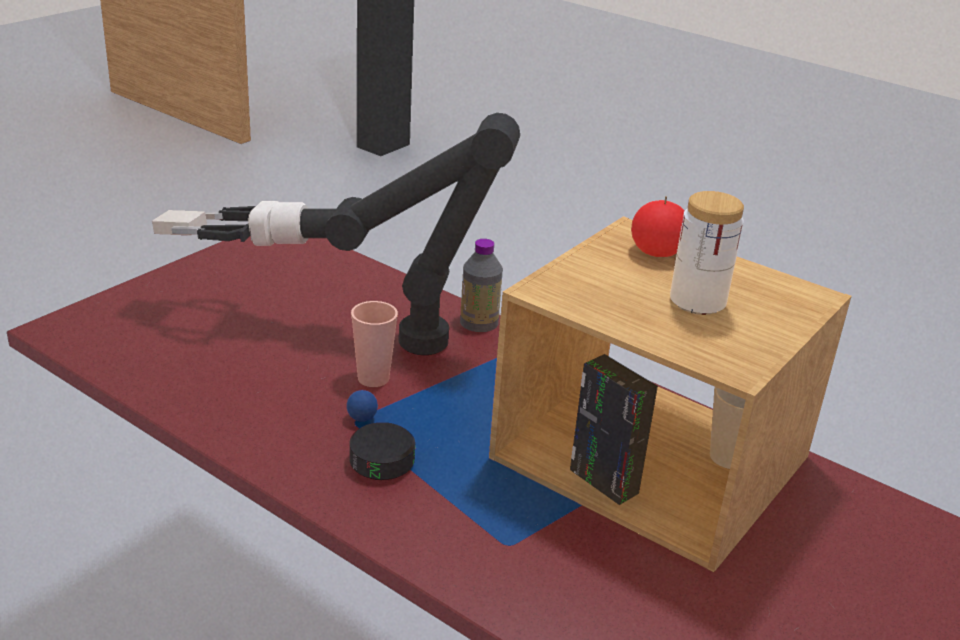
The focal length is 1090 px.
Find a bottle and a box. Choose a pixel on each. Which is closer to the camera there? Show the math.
Bottle: at (481, 289), depth ≈ 167.7 cm
Box: at (612, 428), depth ≈ 132.7 cm
Depths: 132.7 < 167.7
Closer: box
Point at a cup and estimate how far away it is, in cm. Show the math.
Position in the image: (374, 341)
Opposite edges: (374, 301), (374, 386)
Apparent size = 386 − 301 = 85 px
Real size ≈ 12.2 cm
Distance from the camera = focal length × real size / apparent size = 1090 × 12.2 / 85 = 156.4 cm
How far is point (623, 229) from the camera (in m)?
1.48
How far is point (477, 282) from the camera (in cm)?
167.2
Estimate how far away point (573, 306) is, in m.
1.29
